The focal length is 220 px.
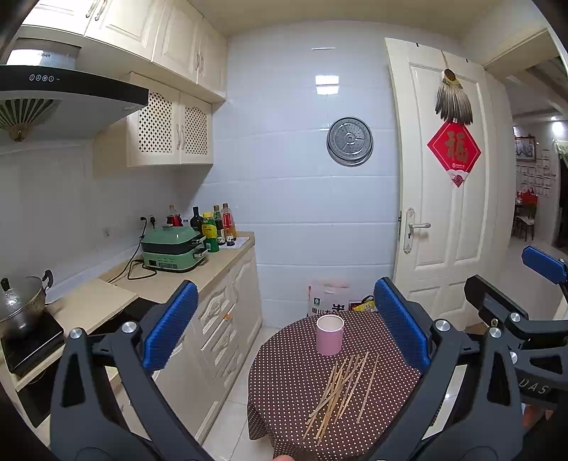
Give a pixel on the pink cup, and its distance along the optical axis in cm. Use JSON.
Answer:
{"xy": [330, 335], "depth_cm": 52.7}

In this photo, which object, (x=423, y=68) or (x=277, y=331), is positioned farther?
(x=277, y=331)

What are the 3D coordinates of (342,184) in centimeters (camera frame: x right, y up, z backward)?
(33.7, 20.6, -126.7)

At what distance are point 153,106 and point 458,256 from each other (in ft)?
6.130

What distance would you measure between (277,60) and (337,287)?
4.928 ft

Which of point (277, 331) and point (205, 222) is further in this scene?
point (277, 331)

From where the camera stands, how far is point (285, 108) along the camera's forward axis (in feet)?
4.024

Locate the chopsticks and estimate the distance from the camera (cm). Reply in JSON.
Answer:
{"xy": [343, 394], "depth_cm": 40.0}

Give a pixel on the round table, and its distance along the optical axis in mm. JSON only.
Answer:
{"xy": [284, 390], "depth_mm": 433}

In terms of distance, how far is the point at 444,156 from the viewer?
915 millimetres

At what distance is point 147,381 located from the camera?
43 millimetres

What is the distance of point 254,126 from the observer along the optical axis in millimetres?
1289

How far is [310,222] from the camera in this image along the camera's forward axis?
1.356 metres

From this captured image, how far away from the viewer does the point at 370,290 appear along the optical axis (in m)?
1.377

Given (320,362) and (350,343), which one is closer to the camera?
(320,362)

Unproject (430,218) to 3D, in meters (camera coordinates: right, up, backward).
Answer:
(0.787, 0.002, -1.002)

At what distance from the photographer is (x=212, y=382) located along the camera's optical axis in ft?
2.581

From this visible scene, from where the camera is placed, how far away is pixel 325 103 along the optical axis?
3.843ft

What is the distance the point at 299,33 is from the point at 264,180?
1067mm

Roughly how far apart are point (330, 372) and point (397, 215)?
41.15 inches
